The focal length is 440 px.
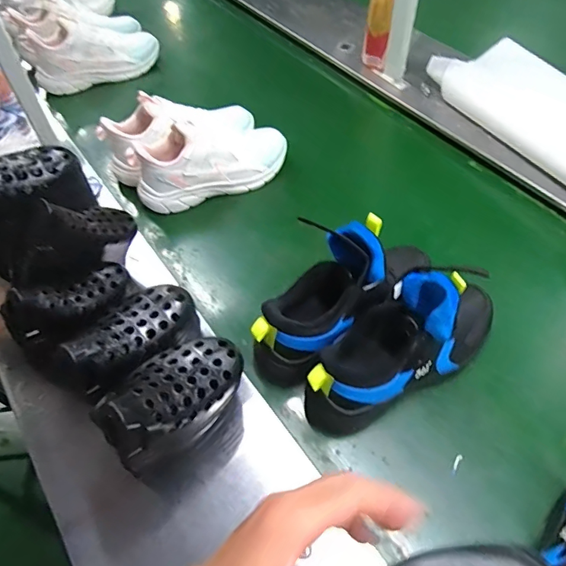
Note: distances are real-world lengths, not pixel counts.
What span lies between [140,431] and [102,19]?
1053mm

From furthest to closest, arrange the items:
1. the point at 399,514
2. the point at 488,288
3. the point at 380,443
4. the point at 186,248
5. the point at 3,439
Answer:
the point at 3,439 → the point at 186,248 → the point at 488,288 → the point at 380,443 → the point at 399,514

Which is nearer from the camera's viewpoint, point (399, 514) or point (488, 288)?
point (399, 514)

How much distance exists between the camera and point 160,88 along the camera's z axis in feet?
3.548

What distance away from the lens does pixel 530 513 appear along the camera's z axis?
0.456 meters

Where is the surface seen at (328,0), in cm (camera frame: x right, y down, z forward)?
(11.8, -72.1, 114.6)

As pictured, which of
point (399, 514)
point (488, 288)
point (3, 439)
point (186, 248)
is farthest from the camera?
point (3, 439)

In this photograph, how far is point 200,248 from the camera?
728mm

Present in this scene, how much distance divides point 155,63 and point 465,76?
69.9 cm

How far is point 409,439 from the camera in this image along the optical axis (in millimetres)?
511

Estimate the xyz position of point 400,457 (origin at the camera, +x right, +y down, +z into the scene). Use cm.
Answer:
(13.6, 20.2, 49.9)

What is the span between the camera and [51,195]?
0.535 meters

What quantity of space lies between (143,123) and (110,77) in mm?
351

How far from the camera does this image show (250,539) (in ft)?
0.796

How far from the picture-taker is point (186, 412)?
39.7 centimetres

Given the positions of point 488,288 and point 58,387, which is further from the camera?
point 488,288

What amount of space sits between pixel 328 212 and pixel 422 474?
0.438 metres

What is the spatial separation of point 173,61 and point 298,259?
68.1cm

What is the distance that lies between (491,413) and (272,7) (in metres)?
1.197

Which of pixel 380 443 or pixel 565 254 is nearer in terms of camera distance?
pixel 380 443

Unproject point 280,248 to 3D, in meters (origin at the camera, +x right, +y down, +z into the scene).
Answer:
(-0.003, -0.056, 0.717)

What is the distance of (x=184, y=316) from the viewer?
49.8cm

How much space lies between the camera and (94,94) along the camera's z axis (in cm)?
103.2
